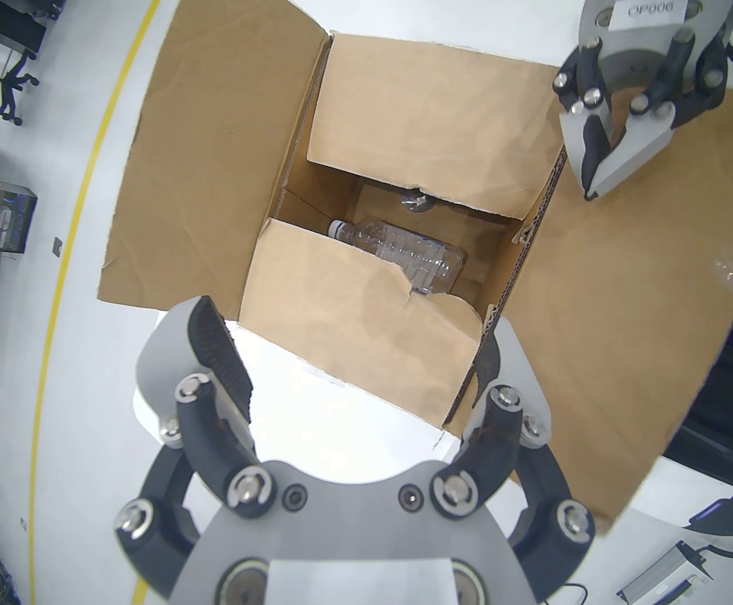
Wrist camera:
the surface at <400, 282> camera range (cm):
25.3
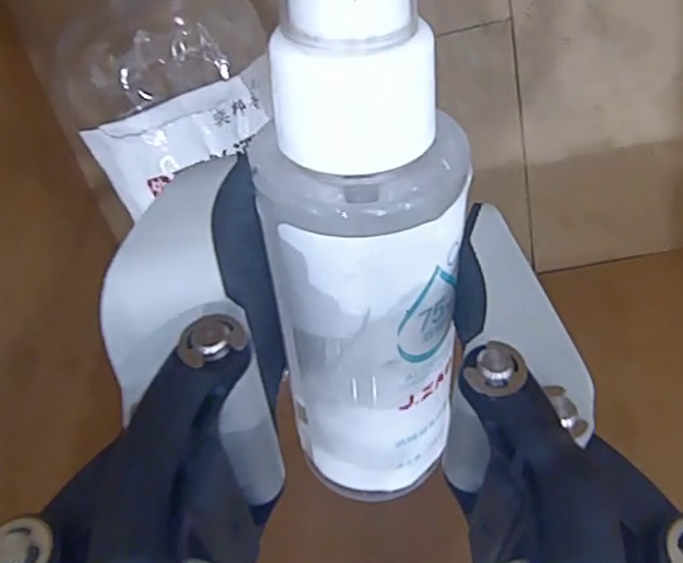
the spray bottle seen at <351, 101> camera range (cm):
9.0
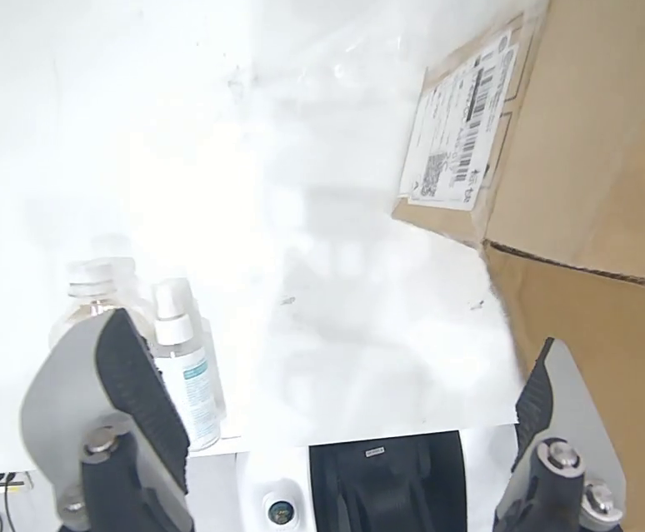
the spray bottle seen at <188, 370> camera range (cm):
30.8
